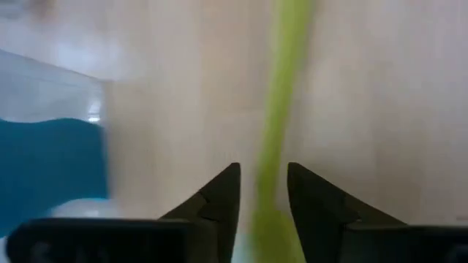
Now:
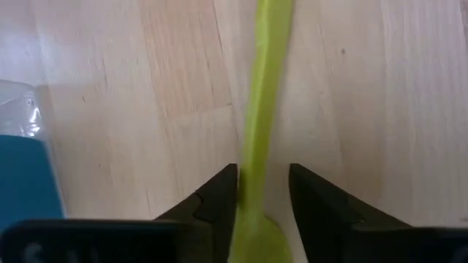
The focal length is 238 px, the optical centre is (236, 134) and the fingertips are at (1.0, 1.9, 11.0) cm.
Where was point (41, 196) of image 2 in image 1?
[95, 179]
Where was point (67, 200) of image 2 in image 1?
[115, 186]
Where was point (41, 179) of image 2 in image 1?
[97, 163]
